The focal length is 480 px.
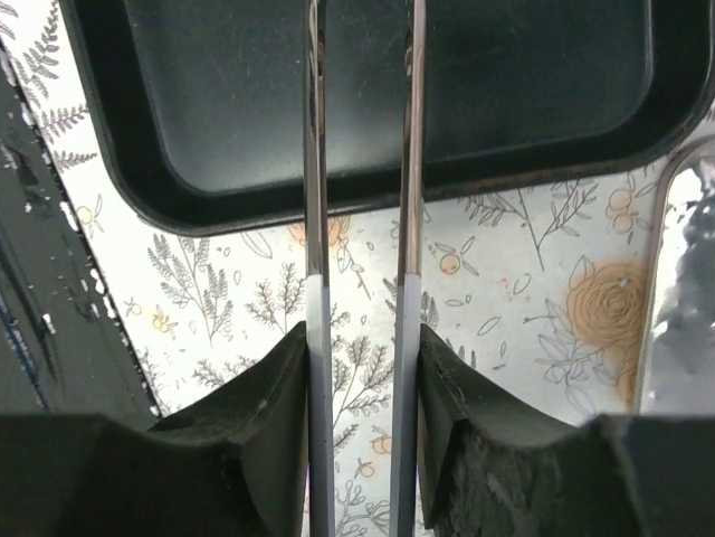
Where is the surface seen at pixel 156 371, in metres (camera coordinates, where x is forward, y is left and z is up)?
(0.253, 0.105, -0.054)

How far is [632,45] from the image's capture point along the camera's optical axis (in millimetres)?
189

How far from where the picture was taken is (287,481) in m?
0.097

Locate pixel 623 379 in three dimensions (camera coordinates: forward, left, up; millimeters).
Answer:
(222, -125, -52)

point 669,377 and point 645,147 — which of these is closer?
point 645,147

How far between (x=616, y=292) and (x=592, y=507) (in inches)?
7.88

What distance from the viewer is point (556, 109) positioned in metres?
0.199

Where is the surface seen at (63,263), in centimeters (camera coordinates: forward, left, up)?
(24.4, 14.8, 0.3)

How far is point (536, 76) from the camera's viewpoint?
19.7 cm

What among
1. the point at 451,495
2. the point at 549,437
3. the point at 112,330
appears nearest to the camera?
the point at 549,437

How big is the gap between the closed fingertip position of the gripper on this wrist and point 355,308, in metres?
0.082

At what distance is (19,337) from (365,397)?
0.187 meters

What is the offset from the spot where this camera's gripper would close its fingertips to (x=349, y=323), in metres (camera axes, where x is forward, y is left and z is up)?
(0.084, 0.006, -0.007)

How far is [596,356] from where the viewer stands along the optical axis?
22.1 cm

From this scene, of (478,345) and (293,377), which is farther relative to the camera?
(478,345)

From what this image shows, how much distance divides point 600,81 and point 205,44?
167 mm

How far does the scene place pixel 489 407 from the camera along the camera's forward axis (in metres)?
0.081

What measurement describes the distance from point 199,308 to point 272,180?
75mm

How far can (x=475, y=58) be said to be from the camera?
0.198 m

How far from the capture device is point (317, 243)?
0.399ft

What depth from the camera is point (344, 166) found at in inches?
8.46

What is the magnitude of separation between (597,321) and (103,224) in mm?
239

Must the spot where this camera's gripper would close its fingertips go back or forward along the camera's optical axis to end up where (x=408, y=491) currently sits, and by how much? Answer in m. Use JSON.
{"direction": "back", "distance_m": 0.038}

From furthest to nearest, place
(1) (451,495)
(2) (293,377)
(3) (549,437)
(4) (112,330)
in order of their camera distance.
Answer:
(4) (112,330) > (2) (293,377) > (1) (451,495) > (3) (549,437)

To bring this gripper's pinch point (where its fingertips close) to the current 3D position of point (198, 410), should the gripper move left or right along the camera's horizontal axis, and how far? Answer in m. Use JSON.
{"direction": "left", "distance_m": 0.028}

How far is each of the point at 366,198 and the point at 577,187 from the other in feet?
0.300

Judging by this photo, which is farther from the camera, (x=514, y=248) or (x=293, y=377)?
(x=514, y=248)
